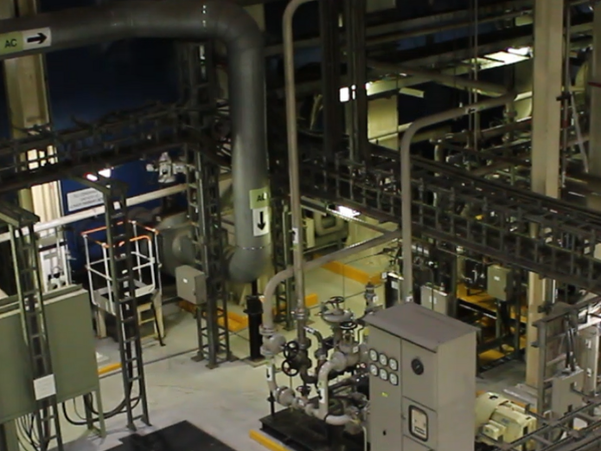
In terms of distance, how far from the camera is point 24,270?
14.0 m

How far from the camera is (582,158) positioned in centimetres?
1529

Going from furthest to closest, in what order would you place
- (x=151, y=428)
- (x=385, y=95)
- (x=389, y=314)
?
(x=385, y=95) > (x=151, y=428) > (x=389, y=314)

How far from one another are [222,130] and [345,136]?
5.32 feet

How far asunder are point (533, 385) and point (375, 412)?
10.5 feet

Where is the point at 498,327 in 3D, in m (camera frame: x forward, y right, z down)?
(16.68, 2.72, 1.40)

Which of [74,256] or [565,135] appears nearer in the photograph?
[565,135]

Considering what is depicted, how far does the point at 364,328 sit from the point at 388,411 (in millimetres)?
2405

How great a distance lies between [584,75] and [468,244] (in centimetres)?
641

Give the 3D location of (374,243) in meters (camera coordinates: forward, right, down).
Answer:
(15.73, 0.95, 0.24)

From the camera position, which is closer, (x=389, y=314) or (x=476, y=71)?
(x=389, y=314)

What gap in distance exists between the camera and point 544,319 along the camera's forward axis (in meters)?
13.5

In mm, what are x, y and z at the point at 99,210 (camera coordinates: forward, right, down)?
(17301, -2878, -209)

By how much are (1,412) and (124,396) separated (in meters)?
2.03

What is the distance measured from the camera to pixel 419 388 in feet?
41.2

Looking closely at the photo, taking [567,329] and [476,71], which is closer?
[567,329]

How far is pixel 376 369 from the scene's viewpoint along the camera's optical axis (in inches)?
516

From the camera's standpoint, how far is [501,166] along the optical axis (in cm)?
1652

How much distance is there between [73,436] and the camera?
50.4 feet

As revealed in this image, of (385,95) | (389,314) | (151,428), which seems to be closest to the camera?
(389,314)

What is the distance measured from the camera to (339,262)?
764 inches

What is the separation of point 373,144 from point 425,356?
4.51 meters

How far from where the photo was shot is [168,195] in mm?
18000
